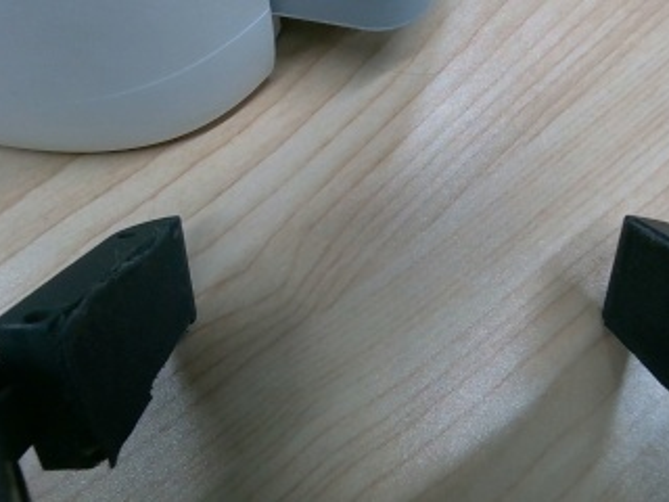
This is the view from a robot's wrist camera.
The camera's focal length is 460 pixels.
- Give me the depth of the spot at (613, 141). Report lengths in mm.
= 111
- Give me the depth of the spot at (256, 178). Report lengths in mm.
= 112
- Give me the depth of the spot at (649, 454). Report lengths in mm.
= 83
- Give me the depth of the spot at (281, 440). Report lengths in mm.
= 89
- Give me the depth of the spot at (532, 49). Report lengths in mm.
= 125
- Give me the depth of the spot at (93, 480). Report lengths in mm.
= 88
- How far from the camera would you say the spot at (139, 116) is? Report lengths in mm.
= 104
